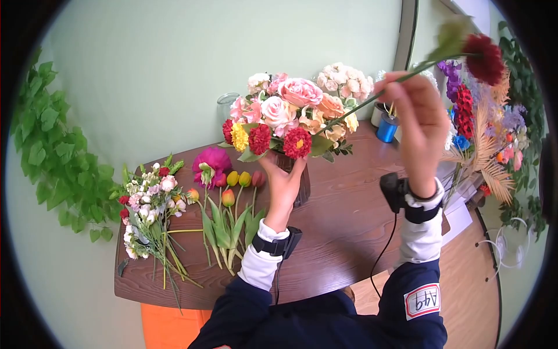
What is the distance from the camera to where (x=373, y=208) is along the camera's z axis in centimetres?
47.0

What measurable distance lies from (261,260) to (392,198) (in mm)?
246

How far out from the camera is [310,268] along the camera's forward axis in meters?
0.39

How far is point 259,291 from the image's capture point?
0.986 feet

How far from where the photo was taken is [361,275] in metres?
0.38

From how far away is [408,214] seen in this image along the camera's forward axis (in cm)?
19.9

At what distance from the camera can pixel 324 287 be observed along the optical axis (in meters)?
0.36

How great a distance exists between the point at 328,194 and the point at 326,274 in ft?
0.76

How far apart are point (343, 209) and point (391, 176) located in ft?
0.89

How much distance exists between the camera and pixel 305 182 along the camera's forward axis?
47.0 cm

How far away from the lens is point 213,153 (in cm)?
54.5

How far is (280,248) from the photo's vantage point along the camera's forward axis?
321 mm

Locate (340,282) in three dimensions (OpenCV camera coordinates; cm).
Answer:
(14.3, 25.0, 36.1)

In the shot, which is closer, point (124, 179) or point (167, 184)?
point (167, 184)

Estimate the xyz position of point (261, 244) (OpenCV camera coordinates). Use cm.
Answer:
(-3.5, 11.9, 30.5)

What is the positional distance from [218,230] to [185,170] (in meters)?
0.32

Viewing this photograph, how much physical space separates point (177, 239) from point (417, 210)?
0.57 meters

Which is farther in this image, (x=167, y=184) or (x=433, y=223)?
(x=167, y=184)

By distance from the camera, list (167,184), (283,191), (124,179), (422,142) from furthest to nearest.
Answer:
1. (124,179)
2. (167,184)
3. (283,191)
4. (422,142)

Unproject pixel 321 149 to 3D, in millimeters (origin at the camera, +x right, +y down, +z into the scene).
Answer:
(62, -45, 271)

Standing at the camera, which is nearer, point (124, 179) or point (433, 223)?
point (433, 223)

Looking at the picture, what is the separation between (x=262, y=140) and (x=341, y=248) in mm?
346

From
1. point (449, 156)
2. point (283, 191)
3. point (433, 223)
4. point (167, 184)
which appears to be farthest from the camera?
point (449, 156)
